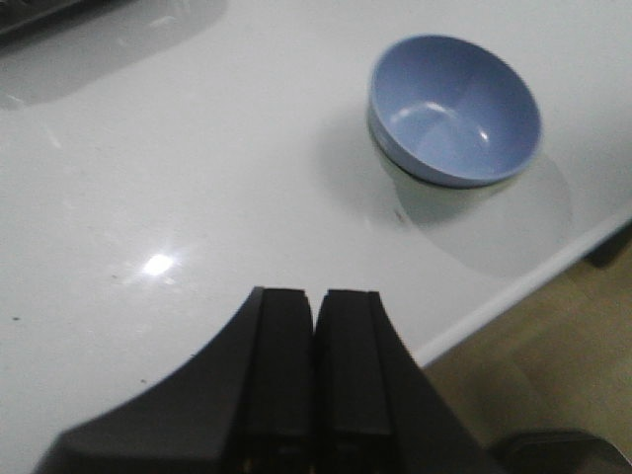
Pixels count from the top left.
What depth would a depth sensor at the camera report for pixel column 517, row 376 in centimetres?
104.5 cm
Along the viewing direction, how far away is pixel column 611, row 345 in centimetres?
106.7 cm
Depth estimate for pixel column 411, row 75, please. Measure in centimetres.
40.9 cm
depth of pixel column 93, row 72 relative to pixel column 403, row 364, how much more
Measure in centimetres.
41.2 cm
